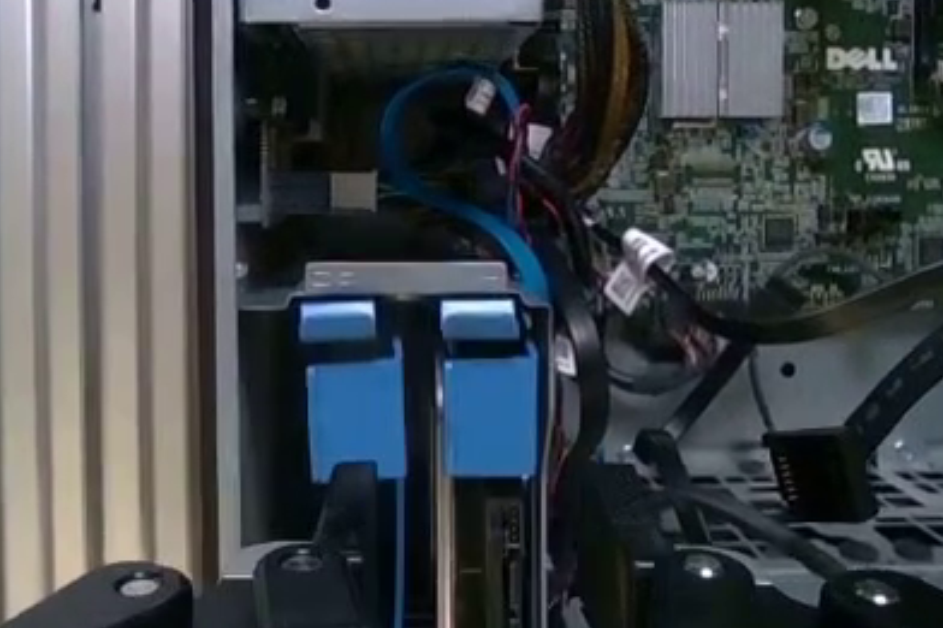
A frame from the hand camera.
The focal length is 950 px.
[request] From the camera's view, which side of the black plug should you push, right or left, to slide it away from the disk?
[reply] Left
[request] If something is placed just right of the disk in the picture, is it on the side of the disk that faces the black plug?
[reply] Yes
